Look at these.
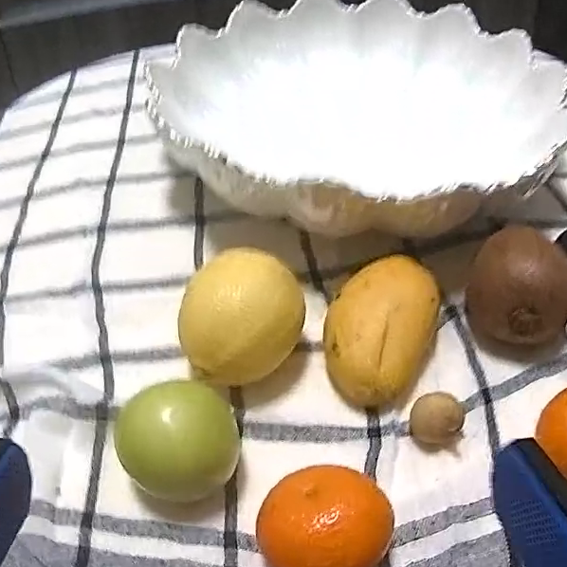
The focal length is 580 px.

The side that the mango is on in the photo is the right.
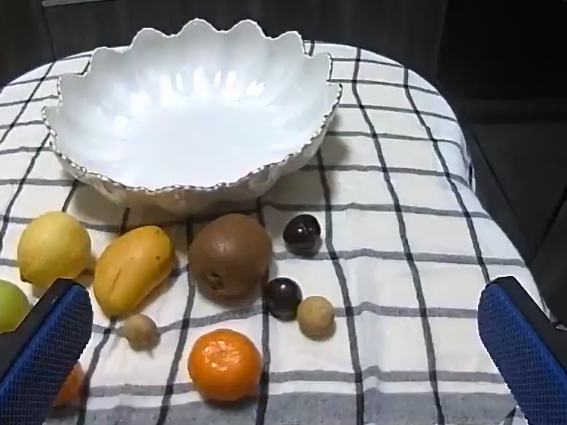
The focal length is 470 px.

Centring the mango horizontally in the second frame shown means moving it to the right.
